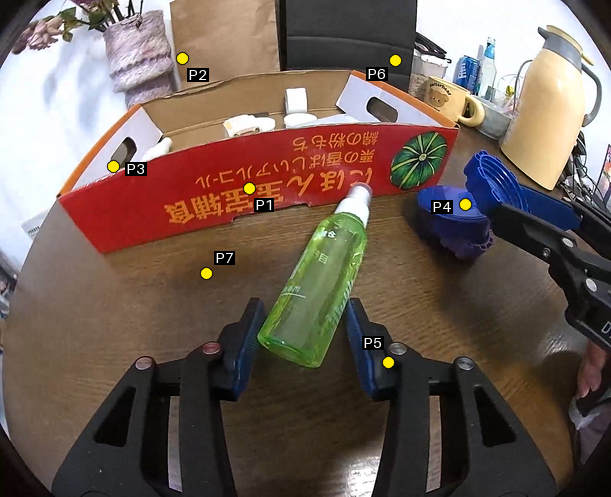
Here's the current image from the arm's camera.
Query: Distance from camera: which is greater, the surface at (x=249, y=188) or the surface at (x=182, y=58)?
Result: The surface at (x=182, y=58), by depth.
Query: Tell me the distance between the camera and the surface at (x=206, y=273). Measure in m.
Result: About 0.144 m from the camera.
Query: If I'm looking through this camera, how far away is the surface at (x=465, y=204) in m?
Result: The camera is 0.146 m from the surface at (x=465, y=204).
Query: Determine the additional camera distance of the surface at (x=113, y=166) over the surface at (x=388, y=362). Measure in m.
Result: 0.097 m behind.
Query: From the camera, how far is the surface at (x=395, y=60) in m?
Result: It's 0.330 m away.
